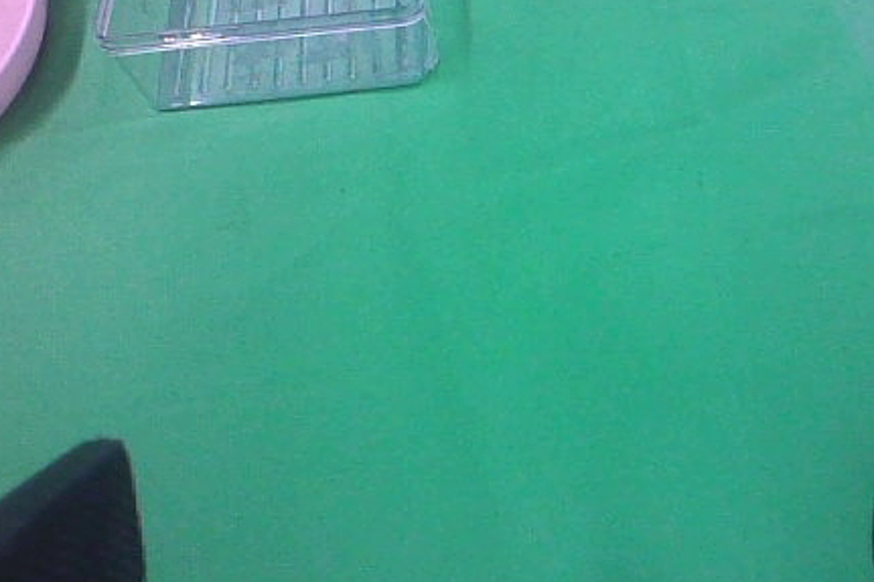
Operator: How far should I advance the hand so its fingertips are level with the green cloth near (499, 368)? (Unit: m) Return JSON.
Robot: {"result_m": 0.217}
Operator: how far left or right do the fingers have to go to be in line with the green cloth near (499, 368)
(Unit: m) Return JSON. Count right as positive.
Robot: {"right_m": 0.008}
